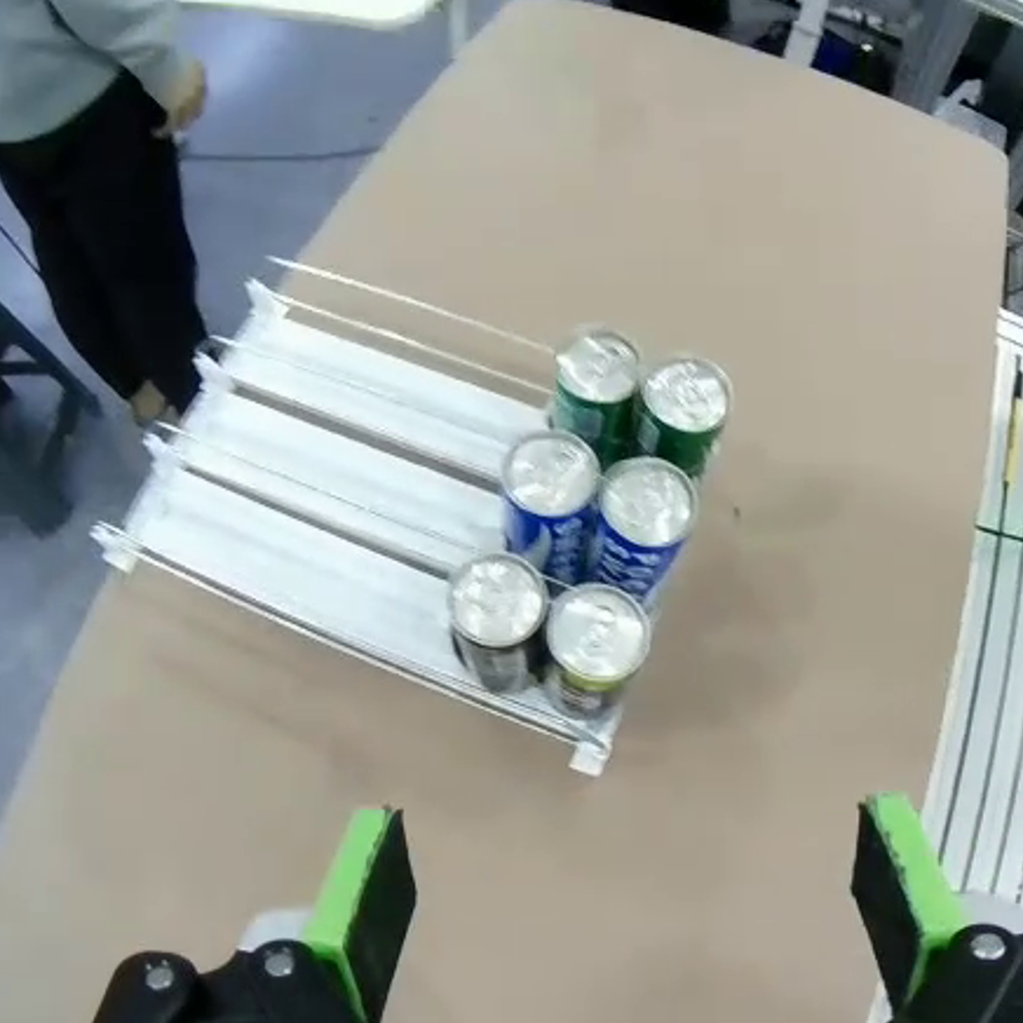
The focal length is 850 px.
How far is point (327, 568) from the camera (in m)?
0.55
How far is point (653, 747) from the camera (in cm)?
54.2
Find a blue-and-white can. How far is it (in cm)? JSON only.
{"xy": [550, 475], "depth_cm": 44.6}
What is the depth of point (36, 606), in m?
1.35
